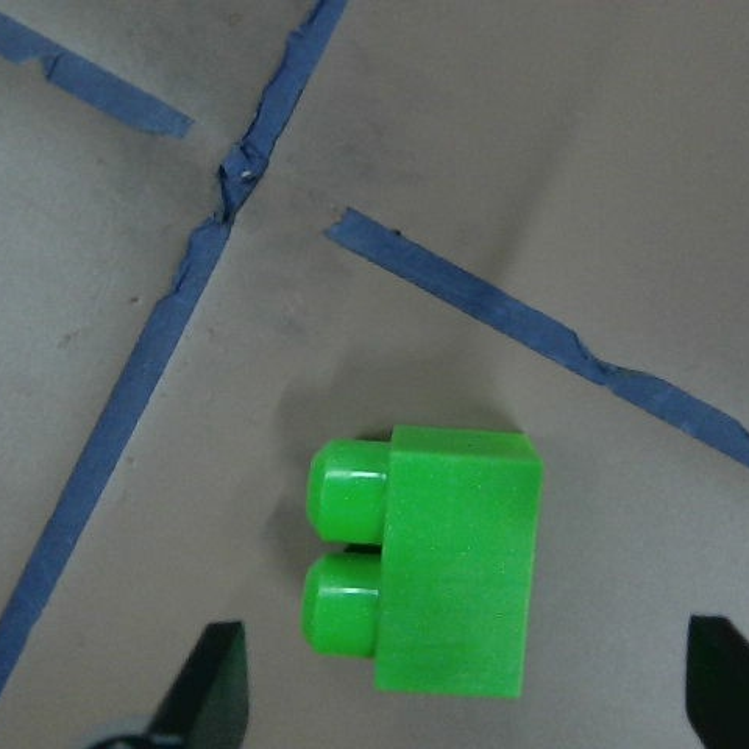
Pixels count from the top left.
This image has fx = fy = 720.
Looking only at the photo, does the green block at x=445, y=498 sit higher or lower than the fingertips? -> The green block at x=445, y=498 is higher in the photo.
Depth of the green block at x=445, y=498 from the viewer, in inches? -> The range from the camera to the green block is 6.8 inches.
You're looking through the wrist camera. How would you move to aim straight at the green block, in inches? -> The planar move that aligns the end effector with the green block is 0.1 inches left and 1.1 inches up.
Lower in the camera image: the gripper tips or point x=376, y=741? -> In the camera image, point x=376, y=741 appears lower than the gripper tips.
